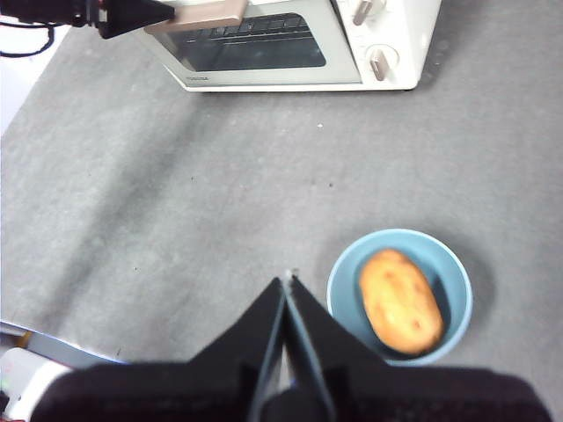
how big is the potato lengthwise
[1] 9 cm
[2] 14 cm
[1]

depth of the potato
[1] 67 cm
[2] 34 cm
[2]

Looking at the picture, what's the actual width of the potato?
[1] 4 cm
[2] 10 cm
[3] 6 cm
[3]

camera to the blue bowl distance pls
[1] 10 cm
[2] 25 cm
[3] 16 cm
[4] 38 cm
[4]

